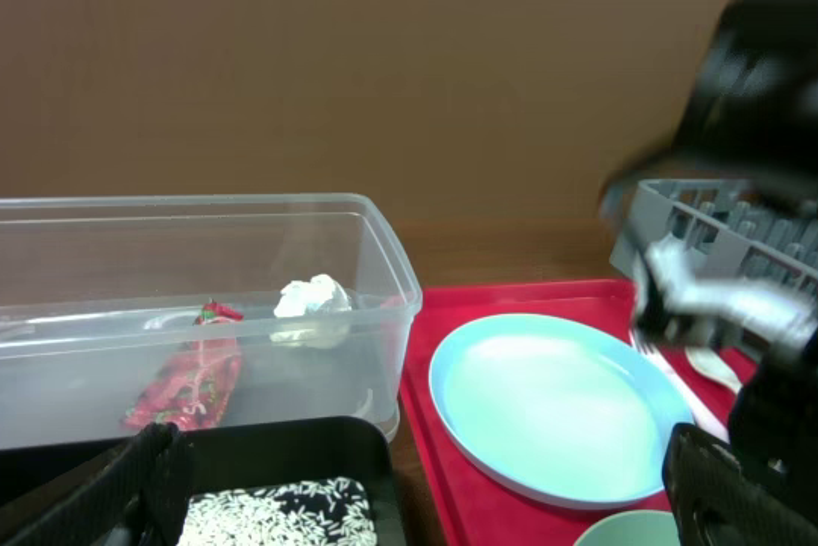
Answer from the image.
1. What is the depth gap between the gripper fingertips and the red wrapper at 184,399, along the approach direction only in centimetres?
Approximately 13 cm
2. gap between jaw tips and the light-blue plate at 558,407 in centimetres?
Approximately 28 cm
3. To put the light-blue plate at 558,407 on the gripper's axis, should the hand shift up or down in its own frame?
Down
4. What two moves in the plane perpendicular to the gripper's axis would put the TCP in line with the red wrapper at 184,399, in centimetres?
Left 13 cm; down 10 cm
